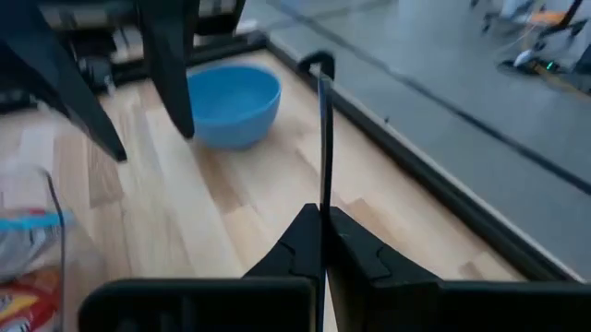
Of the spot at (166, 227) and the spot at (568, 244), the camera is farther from the spot at (568, 244).
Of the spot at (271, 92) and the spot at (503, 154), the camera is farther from the spot at (503, 154).
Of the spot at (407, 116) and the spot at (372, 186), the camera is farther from the spot at (407, 116).
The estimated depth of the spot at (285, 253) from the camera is 6.8cm.
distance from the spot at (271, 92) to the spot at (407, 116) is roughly 171.7cm
